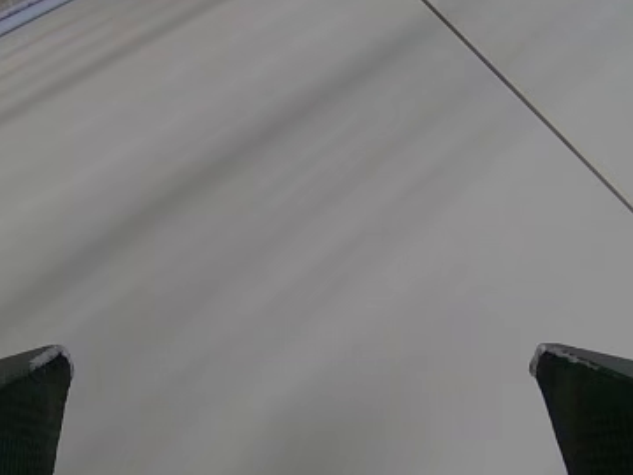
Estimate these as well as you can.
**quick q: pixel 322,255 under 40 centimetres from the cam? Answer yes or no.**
Yes

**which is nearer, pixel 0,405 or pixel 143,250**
Pixel 0,405

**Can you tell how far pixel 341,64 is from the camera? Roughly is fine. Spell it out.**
Twenty-six centimetres

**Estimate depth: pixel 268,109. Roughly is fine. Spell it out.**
Twenty-four centimetres

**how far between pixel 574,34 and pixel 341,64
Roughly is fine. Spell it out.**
Eleven centimetres

